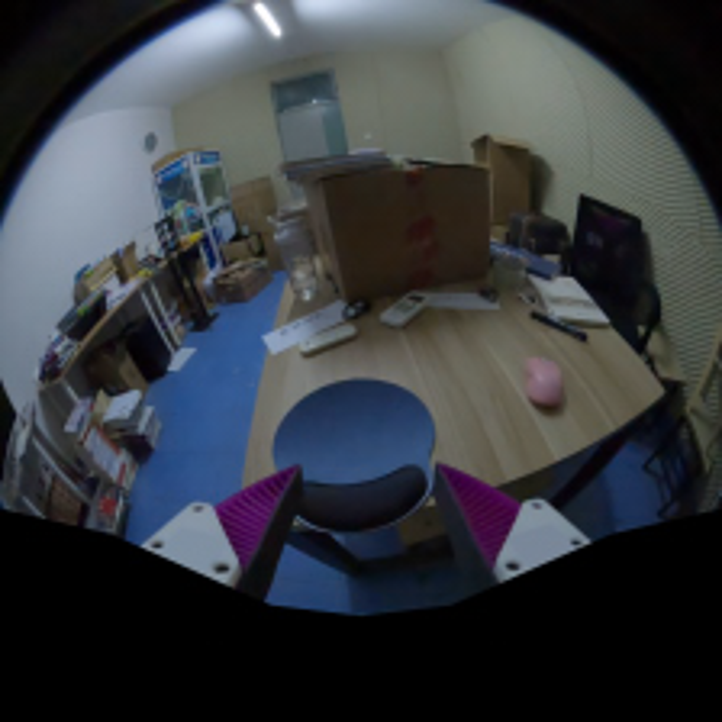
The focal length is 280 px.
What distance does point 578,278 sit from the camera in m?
1.182

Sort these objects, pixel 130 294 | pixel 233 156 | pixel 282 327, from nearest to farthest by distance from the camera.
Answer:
pixel 282 327, pixel 130 294, pixel 233 156

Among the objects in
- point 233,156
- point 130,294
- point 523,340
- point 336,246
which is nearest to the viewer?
point 523,340

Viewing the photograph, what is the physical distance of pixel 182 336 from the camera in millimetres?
2330

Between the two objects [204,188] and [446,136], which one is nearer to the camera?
[204,188]

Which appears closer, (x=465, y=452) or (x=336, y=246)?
(x=465, y=452)

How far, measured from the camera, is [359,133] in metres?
2.808

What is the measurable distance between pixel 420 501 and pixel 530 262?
764 millimetres

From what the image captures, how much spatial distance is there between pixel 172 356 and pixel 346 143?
3286 millimetres

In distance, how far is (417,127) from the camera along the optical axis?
2.730 meters

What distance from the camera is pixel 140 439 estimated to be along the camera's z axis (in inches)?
49.08

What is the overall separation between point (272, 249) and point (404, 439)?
333.1cm

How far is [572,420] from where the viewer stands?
0.330m

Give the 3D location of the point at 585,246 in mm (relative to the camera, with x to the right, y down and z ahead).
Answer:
(1229, -625, 1069)

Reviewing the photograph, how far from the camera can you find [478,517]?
0.293ft

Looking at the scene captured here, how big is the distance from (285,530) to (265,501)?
0.70 inches

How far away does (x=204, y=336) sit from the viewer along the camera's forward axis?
2.260 metres

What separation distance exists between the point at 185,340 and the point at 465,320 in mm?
2575

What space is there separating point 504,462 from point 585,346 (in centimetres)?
34.6

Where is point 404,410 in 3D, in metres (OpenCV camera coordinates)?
(0.063, 0.074, 0.407)

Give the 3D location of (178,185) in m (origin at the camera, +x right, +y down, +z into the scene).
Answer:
(-2.188, -2.094, 2.306)

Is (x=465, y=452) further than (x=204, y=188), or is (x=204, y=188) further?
(x=204, y=188)

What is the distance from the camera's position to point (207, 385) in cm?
171.3
